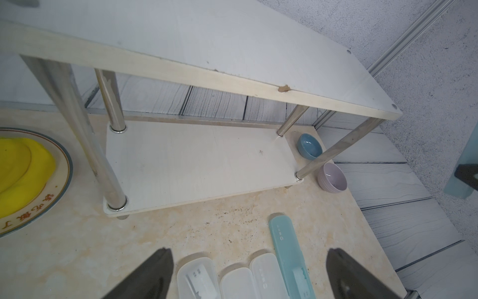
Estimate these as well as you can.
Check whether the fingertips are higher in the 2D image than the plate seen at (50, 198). No.
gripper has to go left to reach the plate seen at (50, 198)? Yes.
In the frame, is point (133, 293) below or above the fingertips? Below.
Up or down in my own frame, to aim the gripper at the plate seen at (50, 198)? Down.
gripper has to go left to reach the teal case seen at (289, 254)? No.
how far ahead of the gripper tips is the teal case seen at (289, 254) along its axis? Around 22.9 centimeters.
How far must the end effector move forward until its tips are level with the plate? Around 17.2 centimeters.
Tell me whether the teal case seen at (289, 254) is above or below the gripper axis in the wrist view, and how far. Down by 32.8 centimeters.
